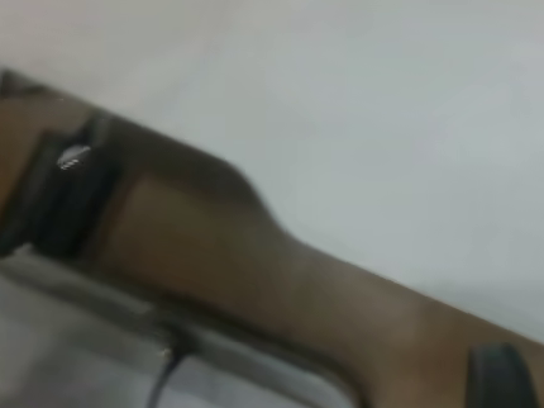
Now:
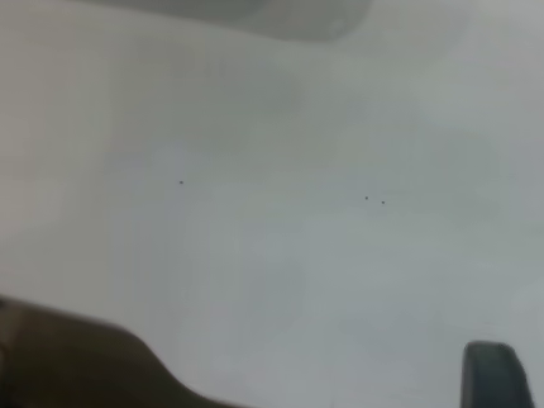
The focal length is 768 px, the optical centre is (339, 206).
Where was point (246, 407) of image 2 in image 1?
[347, 259]
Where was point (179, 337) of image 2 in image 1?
[288, 182]
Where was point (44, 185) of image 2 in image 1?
[163, 3]
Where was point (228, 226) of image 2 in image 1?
[348, 72]
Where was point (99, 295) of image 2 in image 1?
[213, 129]
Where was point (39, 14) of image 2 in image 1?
out of view
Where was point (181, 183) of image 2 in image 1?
[303, 18]
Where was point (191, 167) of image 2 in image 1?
[315, 2]
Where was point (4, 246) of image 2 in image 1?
[122, 64]
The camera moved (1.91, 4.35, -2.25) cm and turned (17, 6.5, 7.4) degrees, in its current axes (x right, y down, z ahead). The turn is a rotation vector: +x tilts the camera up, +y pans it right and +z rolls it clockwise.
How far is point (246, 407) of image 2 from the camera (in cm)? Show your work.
Match in image 1: (347, 259)
Lens distortion: small
Corrected for the turn = (347, 259) rotated by (-17, -6.5, -7.4) degrees = (280, 505)
Disparity in y = 505 - 407 = 98 px
Pixels from centre = 505 - 206 = 299 px
Depth = (focal length · move down - pixels from centre · move ahead) / disparity = (768 · 4.35 - 299 · (-2.25)) / 98 = (3340.8 - (-672.75)) / 98 = 4013.55 / 98 = 41.0 cm
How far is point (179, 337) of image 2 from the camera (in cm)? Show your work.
Match in image 1: (288, 182)
Lens distortion: small
Corrected for the turn = (288, 182) rotated by (-17, -6.5, -7.4) degrees = (208, 429)
Disparity in y = 429 - 337 = 92 px
Pixels from centre = 429 - 206 = 223 px
Depth = (focal length · move down - pixels from centre · move ahead) / disparity = (768 · 4.35 - 223 · (-2.25)) / 92 = (3340.8 - (-501.75)) / 92 = 3842.55 / 92 = 41.8 cm
